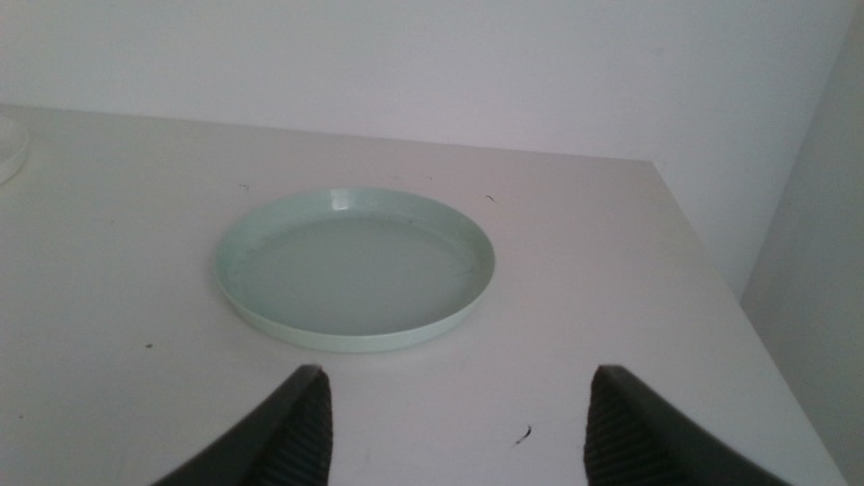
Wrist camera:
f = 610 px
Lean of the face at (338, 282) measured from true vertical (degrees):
89
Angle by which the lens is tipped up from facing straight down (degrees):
60
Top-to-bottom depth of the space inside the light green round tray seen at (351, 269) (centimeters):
1.6
